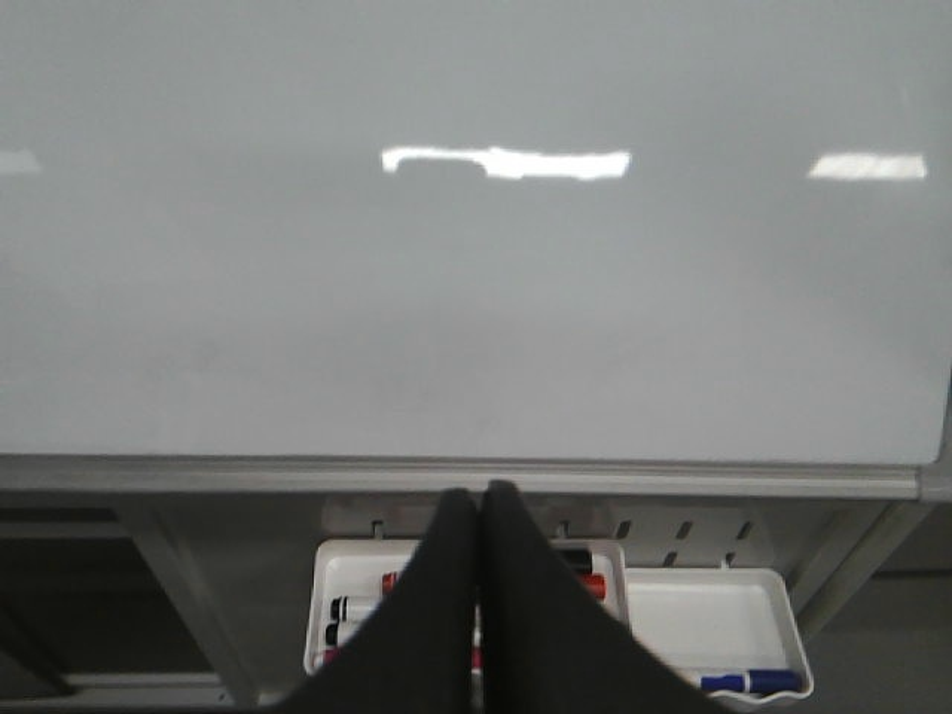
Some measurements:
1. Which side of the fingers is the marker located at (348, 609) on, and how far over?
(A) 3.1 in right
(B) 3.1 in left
(B)
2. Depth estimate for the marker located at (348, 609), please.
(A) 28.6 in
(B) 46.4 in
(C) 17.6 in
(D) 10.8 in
(C)
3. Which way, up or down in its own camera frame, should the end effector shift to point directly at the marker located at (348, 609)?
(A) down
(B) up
(A)
